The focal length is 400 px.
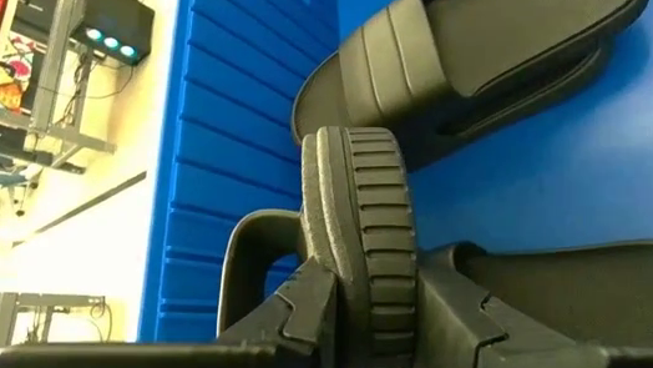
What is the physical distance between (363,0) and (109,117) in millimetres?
3348

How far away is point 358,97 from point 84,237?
3.316 meters

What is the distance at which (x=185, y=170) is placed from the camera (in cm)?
27.1

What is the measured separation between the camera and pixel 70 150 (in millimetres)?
3103

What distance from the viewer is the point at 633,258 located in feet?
0.762

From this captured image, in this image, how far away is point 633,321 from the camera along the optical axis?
0.729ft

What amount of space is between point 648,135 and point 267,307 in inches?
11.71

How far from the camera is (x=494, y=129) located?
1.057 ft

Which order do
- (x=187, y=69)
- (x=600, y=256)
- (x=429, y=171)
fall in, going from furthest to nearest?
(x=429, y=171) → (x=187, y=69) → (x=600, y=256)

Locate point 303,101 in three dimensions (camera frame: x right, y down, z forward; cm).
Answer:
(-1.9, -6.7, 33.4)

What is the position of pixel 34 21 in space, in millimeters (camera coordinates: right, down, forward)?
(-2122, -1176, 3004)

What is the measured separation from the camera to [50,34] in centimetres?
301.5

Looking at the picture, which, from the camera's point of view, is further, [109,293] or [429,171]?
[109,293]

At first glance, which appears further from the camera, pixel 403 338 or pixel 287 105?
pixel 287 105

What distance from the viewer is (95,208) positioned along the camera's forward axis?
9.913 ft

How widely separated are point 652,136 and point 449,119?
13.1cm

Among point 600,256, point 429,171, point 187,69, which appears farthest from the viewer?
point 429,171

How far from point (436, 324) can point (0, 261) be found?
4.940 meters

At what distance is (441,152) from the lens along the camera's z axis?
0.343 m

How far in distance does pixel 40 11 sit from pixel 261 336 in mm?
3866

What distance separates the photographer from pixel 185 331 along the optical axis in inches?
9.12

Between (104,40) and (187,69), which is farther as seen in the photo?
(104,40)

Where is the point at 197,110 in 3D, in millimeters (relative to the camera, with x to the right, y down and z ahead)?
(-92, -52, 293)
